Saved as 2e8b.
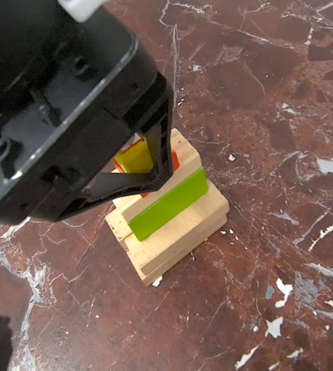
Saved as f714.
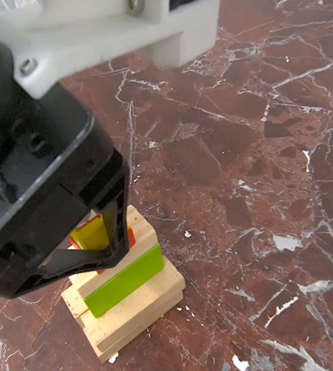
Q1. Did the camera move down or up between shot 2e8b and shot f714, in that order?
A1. up

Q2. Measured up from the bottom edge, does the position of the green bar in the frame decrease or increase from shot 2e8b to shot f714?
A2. decrease

